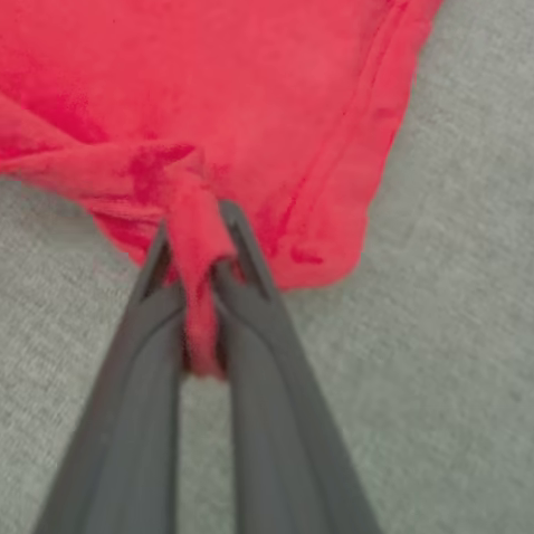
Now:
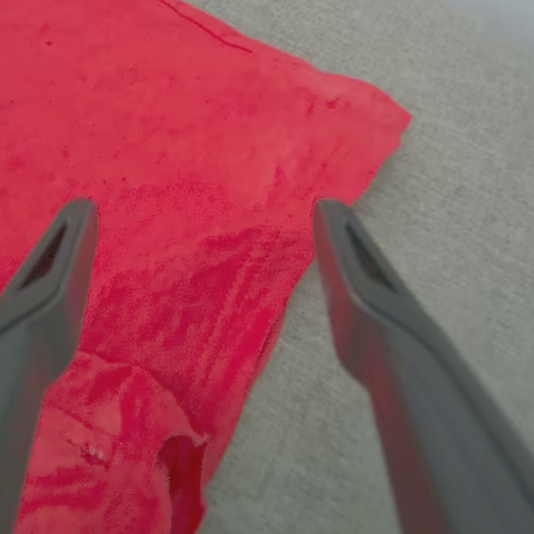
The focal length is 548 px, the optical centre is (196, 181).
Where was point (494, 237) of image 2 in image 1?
out of view
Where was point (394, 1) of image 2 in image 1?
out of view
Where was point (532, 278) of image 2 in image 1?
out of view
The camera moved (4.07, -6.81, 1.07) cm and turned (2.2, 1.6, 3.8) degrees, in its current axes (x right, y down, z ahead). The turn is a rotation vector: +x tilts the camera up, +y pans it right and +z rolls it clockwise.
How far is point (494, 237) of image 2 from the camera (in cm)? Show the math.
Same point in image 1: out of view, so can't triangulate
Depth ≈ 20.5 cm
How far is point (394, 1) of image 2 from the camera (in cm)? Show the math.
Same point in image 1: out of view, so can't triangulate
Depth ≈ 27.3 cm
